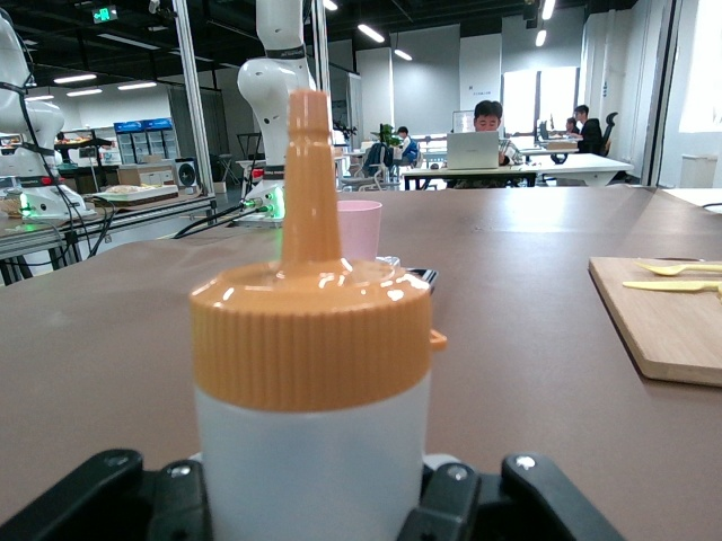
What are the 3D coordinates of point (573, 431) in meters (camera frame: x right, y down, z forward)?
(0.142, 0.107, 0.293)

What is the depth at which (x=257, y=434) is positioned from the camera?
0.08 meters

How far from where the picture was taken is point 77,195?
1.57 metres

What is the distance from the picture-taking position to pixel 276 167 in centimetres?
112.4

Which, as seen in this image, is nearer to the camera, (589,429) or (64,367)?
(589,429)

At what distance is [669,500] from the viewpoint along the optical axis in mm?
234

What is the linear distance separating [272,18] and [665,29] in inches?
45.44

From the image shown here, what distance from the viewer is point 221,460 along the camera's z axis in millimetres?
87

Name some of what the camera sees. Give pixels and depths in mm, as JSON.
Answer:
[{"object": "bottle", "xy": [310, 372], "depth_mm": 79}]

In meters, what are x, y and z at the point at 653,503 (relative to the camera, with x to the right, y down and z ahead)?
(0.157, 0.125, 0.234)

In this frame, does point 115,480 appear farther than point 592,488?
No

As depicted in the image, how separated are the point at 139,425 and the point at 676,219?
109.2 centimetres

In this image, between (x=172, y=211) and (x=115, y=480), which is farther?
(x=172, y=211)

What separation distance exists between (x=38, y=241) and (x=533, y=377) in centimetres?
152.1

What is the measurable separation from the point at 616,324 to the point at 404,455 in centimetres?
43.3

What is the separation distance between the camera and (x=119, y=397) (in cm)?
36.3

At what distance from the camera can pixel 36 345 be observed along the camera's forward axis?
0.47m

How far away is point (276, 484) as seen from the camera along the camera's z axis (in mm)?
84
